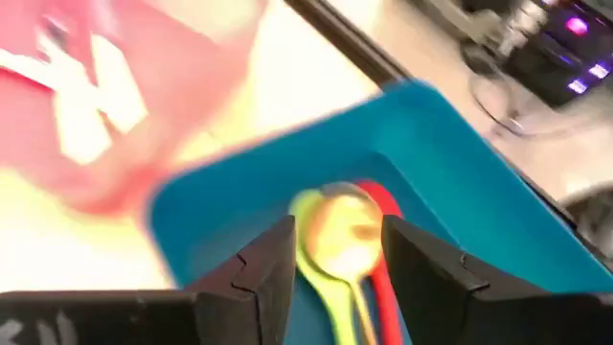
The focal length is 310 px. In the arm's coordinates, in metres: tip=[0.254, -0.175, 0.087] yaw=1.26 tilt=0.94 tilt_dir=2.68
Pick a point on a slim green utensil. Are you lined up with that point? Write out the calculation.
Slim green utensil: pixel (332, 287)
Where the gripper would land if lowered vertically: (301, 275)
Error right in the image ≈ 0.017 m
Error up in the image ≈ -0.005 m
Image right, in the arm's axes = (cos(yaw), sin(yaw)) = (cos(1.26), sin(1.26)) = (0.306, 0.952)
Image up, in the arm's axes = (-sin(yaw), cos(yaw)) = (-0.952, 0.306)
Move = error right * image right + error up * image up = 0.017 * (0.306, 0.952) + (-0.005) * (-0.952, 0.306) = (0.010, 0.015) m
Target = tip + move = (0.254, -0.175) + (0.010, 0.015) = (0.264, -0.160) m
Distance to move = sqrt(0.010^2 + 0.015^2) = 0.018 m
Lined up (within 0.02 m)? 0.018 < 0.02, so yes
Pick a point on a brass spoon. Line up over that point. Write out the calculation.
Brass spoon: pixel (341, 242)
Where the gripper would land if lowered vertically: (301, 275)
Error right in the image ≈ 0.021 m
Error up in the image ≈ 0.017 m
Image right, in the arm's axes = (cos(yaw), sin(yaw)) = (cos(1.26), sin(1.26)) = (0.306, 0.952)
Image up, in the arm's axes = (-sin(yaw), cos(yaw)) = (-0.952, 0.306)
Move = error right * image right + error up * image up = 0.021 * (0.306, 0.952) + 0.017 * (-0.952, 0.306) = (-0.010, 0.025) m
Target = tip + move = (0.254, -0.175) + (-0.010, 0.025) = (0.244, -0.150) m
Distance to move = sqrt((-0.010)^2 + 0.025^2) = 0.027 m
Lined up to begin with (within 0.02 m)? 0.027 >= 0.02, so no
